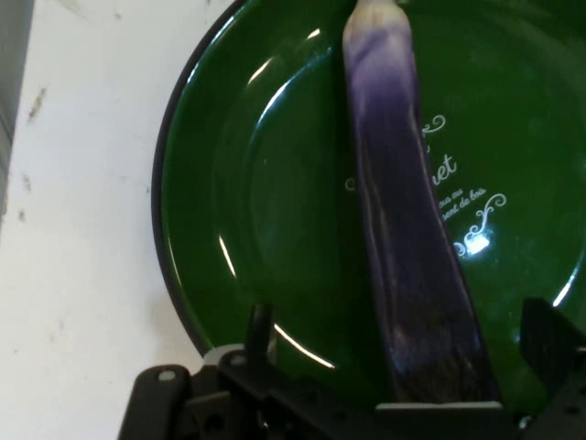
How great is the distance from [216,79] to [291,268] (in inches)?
3.58

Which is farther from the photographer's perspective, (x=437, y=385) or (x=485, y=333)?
(x=485, y=333)

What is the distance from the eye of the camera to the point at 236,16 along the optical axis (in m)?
0.240

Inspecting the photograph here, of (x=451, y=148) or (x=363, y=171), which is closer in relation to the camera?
(x=363, y=171)

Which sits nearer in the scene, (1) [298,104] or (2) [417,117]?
(2) [417,117]

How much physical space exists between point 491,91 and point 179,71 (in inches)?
5.74

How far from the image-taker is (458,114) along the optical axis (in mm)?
251

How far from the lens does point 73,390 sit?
0.261 m

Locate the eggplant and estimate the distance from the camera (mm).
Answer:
[404, 229], 211 mm

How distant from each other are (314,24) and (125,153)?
10.8cm

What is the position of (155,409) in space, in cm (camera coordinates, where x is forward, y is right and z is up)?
(10.8, -2.7, -3.7)

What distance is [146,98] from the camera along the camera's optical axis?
27.1cm

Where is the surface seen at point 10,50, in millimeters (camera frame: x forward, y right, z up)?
(281, -142, 85)

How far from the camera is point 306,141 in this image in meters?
0.255

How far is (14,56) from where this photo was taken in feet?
0.922

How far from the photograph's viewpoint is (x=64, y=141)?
274mm

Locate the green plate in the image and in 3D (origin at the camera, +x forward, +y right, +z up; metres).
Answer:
(266, 210), at (0.254, -0.012, 0.004)

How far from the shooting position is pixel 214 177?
9.96 inches

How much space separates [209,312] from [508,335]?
12.8 centimetres
